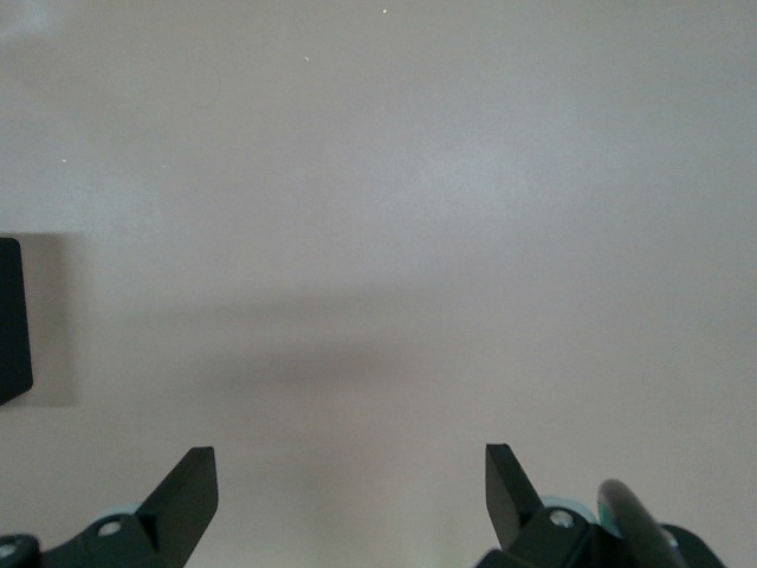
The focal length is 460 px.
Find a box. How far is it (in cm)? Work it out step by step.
Position in the image: (11, 320)
Opposite edges: (16, 240), (16, 397)
Span in the image = 397 - 240 = 157 px
True span ≈ 21.9 cm
Distance from the camera = focal length · true span / span in the image = 460 · 21.9 / 157 = 64.2 cm
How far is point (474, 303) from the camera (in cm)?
62.2
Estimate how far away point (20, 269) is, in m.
0.641
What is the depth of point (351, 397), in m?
0.649
